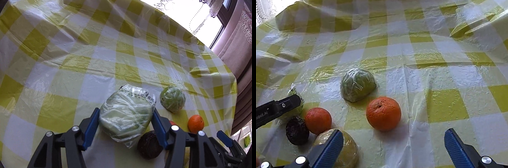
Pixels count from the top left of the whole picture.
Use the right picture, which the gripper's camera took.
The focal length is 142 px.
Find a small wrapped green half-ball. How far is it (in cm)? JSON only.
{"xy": [358, 85], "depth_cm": 19.4}
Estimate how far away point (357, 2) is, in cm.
38.9
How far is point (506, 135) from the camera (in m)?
0.136
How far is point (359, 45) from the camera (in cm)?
34.6
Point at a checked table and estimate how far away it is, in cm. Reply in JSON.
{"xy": [474, 84], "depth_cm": 20.6}
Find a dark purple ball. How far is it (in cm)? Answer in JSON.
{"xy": [297, 130], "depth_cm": 15.1}
